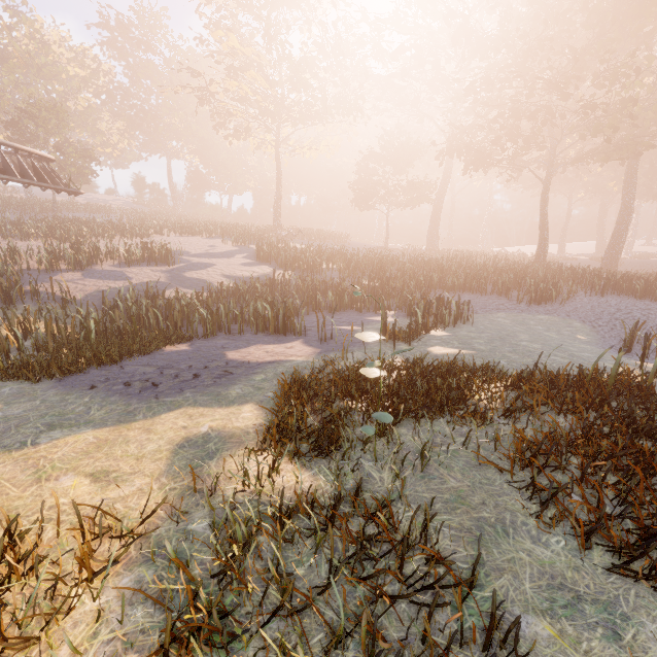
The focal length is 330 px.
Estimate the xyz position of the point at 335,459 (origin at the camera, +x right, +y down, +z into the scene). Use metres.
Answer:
(0.09, 1.68, 4.23)

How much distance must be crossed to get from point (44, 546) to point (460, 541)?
391 cm

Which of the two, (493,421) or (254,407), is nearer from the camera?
(493,421)

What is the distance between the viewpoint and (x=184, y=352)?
9399mm

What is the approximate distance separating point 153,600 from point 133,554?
677mm

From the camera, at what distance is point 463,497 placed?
3765mm

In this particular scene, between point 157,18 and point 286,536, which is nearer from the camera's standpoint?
point 286,536

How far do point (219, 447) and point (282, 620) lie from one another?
8.41 feet

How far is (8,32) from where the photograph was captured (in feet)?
129

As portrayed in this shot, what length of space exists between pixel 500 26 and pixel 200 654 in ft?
115

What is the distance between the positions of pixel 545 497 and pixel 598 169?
60220mm

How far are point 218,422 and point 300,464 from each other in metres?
1.78

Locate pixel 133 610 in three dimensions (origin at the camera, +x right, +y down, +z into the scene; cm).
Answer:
(-156, 225, 263)

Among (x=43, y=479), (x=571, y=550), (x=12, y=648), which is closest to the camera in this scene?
(x=12, y=648)

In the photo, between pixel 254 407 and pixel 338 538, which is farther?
pixel 254 407

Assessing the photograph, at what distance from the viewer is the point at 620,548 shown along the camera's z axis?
2.88 metres

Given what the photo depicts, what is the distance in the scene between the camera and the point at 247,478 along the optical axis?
12.9ft

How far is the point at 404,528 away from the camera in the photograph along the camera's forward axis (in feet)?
11.1

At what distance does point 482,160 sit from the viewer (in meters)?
28.1

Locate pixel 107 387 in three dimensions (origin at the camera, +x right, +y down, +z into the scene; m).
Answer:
(-4.62, 1.24, 6.89)

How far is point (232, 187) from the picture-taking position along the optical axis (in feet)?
206

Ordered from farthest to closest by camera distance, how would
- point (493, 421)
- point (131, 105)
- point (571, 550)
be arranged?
point (131, 105) > point (493, 421) > point (571, 550)

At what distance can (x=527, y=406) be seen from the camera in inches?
212
